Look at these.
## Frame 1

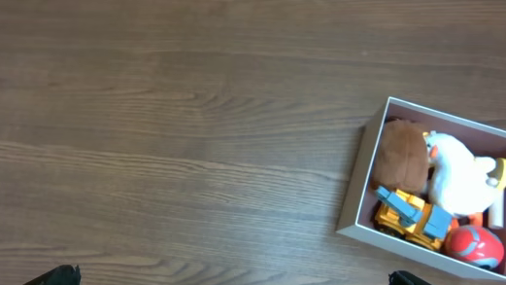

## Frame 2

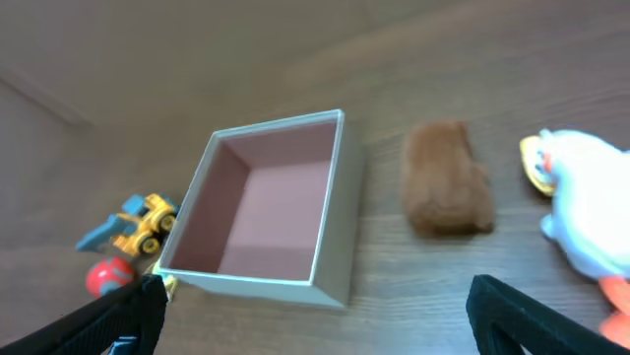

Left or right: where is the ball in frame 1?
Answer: right
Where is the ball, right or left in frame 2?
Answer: left
